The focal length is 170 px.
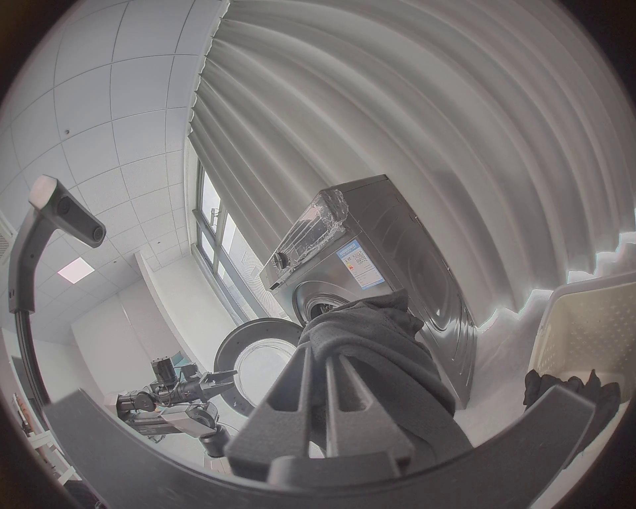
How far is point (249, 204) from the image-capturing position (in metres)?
1.273

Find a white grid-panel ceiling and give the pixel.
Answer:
(113, 79)

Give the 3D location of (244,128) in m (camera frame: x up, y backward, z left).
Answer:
(0.890, -0.997, 0.523)

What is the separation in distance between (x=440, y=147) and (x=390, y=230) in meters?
0.372

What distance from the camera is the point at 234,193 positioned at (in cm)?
130.2

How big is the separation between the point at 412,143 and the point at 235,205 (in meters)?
1.389

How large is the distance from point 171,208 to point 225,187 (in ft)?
6.168

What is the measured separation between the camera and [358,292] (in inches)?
16.22

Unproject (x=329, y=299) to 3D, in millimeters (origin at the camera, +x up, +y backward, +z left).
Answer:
(-139, -514, -34)

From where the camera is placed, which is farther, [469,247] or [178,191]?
[178,191]

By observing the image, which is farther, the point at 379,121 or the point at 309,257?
the point at 379,121

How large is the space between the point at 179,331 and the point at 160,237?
1777 mm

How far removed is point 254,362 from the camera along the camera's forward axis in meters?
0.587

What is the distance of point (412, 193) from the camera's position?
1.940 feet

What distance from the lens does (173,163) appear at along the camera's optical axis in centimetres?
170.8

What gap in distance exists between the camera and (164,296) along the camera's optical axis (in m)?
2.836

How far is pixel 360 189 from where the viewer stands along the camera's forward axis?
44.5cm

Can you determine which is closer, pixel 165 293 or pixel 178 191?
pixel 178 191
